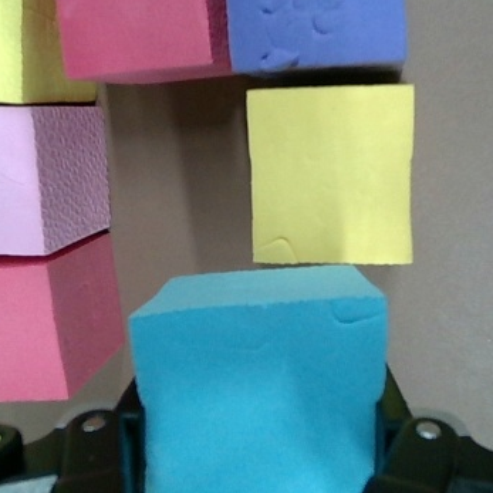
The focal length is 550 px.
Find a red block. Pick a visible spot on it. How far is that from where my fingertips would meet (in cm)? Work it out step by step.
Where the fingertips would meet: at (269, 394), depth: about 16.4 cm
Red block: at (23, 328), depth: about 22.3 cm
Forward = object depth - fingertip depth = 22.3 - 16.4 = 5.9 cm
Right of the fingertips: about -10.4 cm
Down from the fingertips: about -0.4 cm
Distance = sqrt(forward^2 + right^2 + down^2) = sqrt(5.9^2 + (-10.4)^2 + (-0.4)^2) = 12.0 cm
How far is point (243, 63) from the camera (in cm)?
19.1
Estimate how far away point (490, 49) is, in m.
0.235
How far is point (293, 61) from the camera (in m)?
0.188
